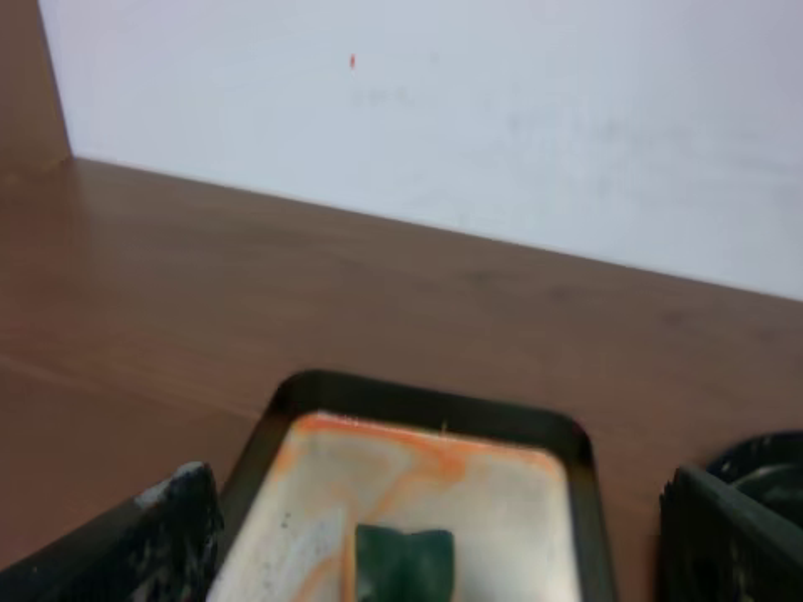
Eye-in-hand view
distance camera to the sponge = 0.25m.
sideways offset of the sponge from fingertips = 0.02m to the left.
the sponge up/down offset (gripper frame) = 0.14m down.
